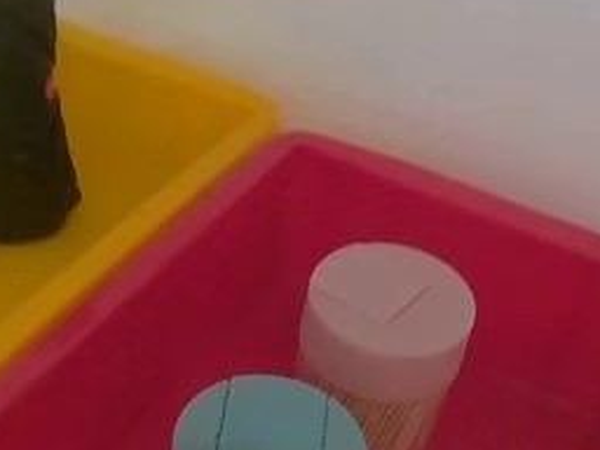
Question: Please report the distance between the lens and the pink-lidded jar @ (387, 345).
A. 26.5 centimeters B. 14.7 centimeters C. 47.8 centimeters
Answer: A.

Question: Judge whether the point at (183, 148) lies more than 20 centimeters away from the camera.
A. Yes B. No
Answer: A.

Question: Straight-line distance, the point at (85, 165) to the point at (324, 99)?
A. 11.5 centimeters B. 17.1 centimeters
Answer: A.

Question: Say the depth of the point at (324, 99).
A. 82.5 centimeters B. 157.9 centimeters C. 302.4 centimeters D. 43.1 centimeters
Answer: D.

